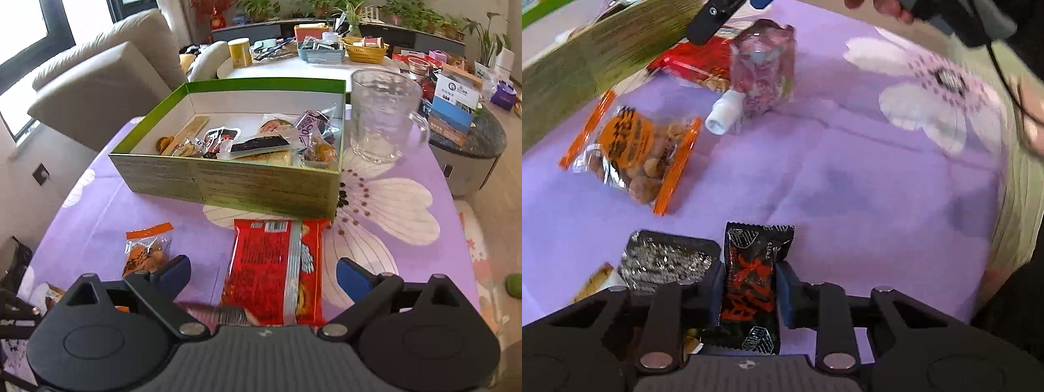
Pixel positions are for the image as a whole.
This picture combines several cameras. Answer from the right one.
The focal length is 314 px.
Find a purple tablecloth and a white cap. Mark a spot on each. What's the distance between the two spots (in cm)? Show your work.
Purple tablecloth: pixel (851, 184), depth ~ 20.4 cm
White cap: pixel (725, 111), depth ~ 19.7 cm
Gap in the image plane ~ 9.6 cm
Depth gap = 20.4 - 19.7 = 0.7 cm
Straight-line distance = sqrt(gap in the image plane**2 + depth gap**2) = sqrt(9.6**2 + 0.7**2) = 9.6 cm
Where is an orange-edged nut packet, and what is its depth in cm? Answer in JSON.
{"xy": [634, 155], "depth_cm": 19.9}
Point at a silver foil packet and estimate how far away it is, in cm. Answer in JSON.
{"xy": [664, 264], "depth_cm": 17.1}
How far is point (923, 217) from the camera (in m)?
0.190
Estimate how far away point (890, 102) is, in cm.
25.2
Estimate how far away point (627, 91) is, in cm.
26.7
